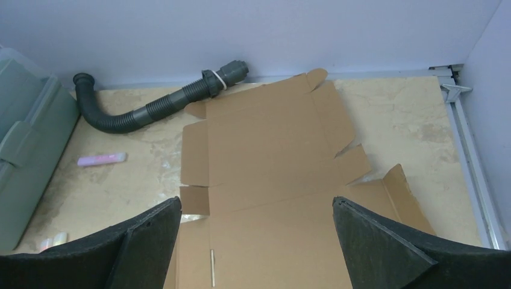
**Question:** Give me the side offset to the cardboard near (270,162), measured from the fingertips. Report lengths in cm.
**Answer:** 2.3 centimeters right

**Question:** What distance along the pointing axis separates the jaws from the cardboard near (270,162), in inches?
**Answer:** approx. 10.3 inches

